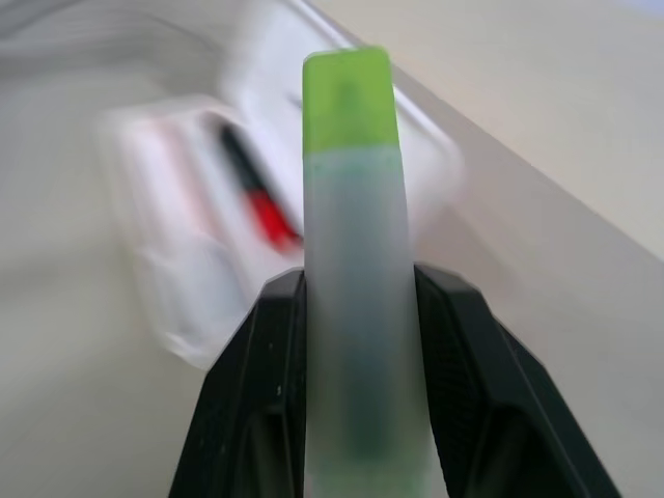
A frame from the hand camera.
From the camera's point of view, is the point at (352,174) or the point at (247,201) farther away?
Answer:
It would be the point at (247,201).
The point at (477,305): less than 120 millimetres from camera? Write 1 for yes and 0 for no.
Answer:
1
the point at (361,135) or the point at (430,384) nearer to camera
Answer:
Should be the point at (430,384).
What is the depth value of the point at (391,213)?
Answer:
90 millimetres or so.
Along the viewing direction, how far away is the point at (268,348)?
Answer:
That's 64 millimetres.
